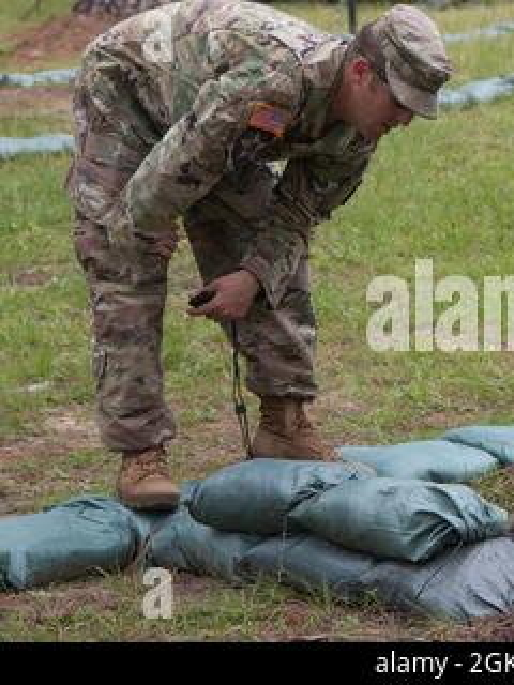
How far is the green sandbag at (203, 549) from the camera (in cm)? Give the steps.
Opposite edges: (146, 542), (241, 580)
Actual size ≈ 27.6 cm
Size in the image = √((241 − 146)² + (580 − 542)²) = 102 px
Focal length ≈ 3520 px
Depth = focal length × actual size ÷ size in the image = 3520 × 27.6 ÷ 102 = 952.5 cm
